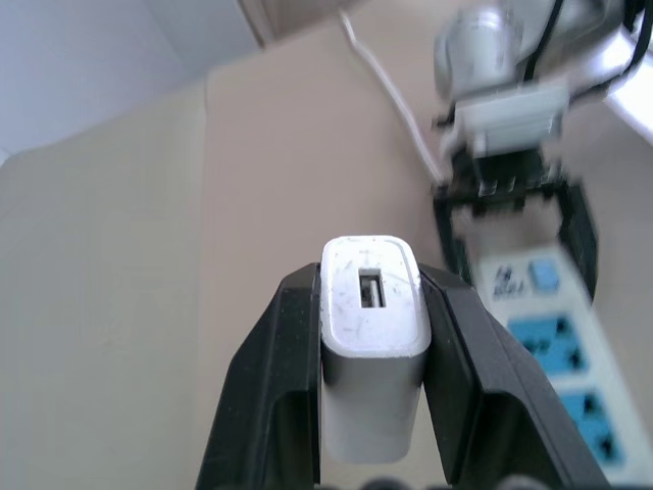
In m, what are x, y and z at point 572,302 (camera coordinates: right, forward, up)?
(0.135, 0.219, -0.031)

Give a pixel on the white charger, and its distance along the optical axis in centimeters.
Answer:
(372, 348), 7.3 centimeters

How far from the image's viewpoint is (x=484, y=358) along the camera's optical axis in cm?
6.2

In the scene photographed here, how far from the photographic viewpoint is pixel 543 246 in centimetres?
27.9

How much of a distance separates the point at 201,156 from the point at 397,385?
0.481m

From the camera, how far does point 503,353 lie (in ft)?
0.208

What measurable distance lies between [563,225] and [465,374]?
0.729 ft

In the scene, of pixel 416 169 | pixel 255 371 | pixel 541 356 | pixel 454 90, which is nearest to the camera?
pixel 255 371

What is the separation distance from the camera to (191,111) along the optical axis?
0.588 meters

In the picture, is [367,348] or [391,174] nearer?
[367,348]

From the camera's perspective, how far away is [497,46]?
0.839 ft

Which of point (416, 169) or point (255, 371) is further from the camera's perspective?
point (416, 169)

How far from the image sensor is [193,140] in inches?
21.08

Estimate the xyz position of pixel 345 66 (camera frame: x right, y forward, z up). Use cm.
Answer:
(2.4, 50.9, 22.9)

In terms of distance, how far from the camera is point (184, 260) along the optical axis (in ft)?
1.309

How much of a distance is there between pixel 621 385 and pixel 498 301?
6.9 cm

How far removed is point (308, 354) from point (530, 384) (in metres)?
0.034

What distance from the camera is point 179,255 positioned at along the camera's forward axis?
1.334 ft
